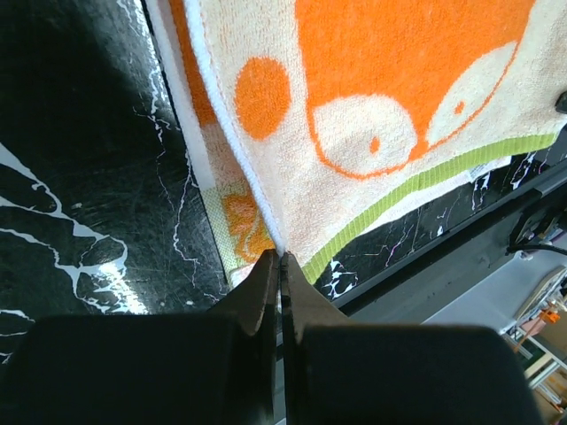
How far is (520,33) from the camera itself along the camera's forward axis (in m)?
0.191

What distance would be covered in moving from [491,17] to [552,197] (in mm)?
311

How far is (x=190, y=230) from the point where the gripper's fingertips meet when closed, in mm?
45

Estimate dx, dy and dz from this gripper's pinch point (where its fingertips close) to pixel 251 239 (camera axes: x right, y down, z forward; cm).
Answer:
(-1.6, -0.7, 3.3)

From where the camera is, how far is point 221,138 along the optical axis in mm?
139

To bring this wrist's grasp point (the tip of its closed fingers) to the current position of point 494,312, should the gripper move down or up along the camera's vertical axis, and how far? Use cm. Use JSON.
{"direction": "down", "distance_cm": 15.6}

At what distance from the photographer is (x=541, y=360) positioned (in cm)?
302.0

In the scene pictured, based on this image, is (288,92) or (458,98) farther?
(458,98)

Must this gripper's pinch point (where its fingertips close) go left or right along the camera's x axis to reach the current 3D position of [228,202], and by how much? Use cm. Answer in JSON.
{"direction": "left", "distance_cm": 2.4}

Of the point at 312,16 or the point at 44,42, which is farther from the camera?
the point at 312,16

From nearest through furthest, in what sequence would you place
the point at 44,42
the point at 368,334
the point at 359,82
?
the point at 368,334
the point at 44,42
the point at 359,82

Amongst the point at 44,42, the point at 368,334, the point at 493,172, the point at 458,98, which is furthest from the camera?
the point at 493,172

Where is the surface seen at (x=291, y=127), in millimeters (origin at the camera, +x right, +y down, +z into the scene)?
(3, -38, 147)

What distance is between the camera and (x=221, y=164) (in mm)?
146

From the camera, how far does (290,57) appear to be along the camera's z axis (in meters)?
0.129

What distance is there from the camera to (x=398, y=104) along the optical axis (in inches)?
6.84

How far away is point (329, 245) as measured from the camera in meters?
0.199

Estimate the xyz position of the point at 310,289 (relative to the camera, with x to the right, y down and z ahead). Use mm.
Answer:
(7, 21, 98)

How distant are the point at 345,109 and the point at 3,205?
13.7 centimetres

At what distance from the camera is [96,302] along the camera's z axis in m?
0.155

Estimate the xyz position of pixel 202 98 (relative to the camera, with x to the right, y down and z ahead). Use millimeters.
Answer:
(-30, -42, 125)

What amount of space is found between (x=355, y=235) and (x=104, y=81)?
6.20 inches

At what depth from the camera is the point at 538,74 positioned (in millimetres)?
216

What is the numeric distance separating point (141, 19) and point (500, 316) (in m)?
0.787

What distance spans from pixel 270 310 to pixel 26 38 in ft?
0.321

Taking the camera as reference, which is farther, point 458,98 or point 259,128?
point 458,98

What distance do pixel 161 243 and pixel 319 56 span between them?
4.10 inches
